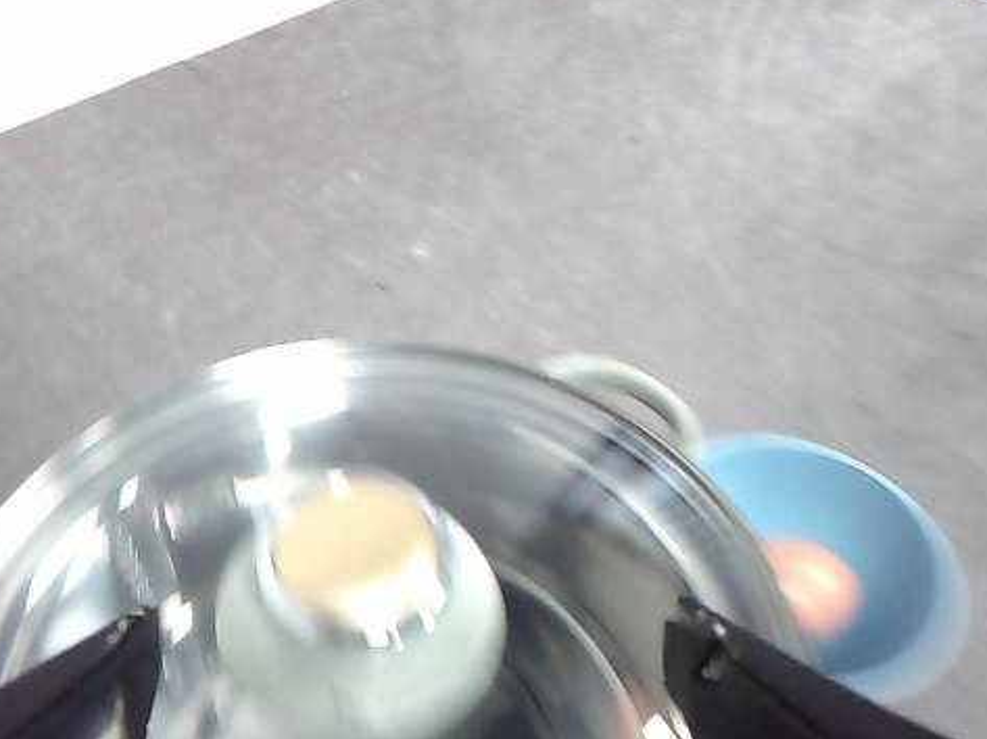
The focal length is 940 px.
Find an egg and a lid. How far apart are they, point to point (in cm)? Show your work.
Egg: pixel (825, 596), depth ≈ 38.6 cm
Lid: pixel (416, 560), depth ≈ 21.4 cm
Difference in the image plane ≈ 17.0 cm
Depth difference = 38.6 - 21.4 = 17.2 cm
Straight-line distance = √(difference in the image plane² + depth difference²) = √(17.0² + 17.2²) = 24.2 cm
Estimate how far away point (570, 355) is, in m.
0.51
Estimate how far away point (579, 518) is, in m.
0.33
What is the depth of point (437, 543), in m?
0.22
